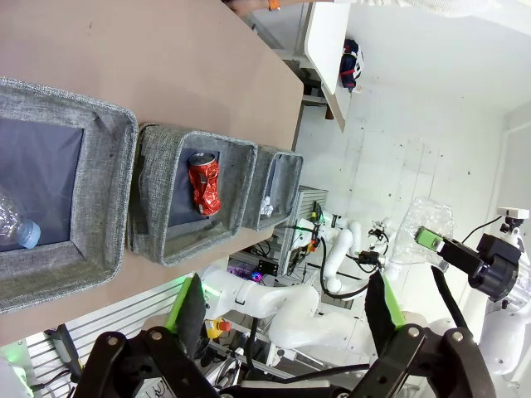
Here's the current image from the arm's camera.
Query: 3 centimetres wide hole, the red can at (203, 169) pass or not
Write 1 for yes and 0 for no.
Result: 0
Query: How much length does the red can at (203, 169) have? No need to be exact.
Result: About 13 centimetres
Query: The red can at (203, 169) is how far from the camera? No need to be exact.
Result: About 55 centimetres
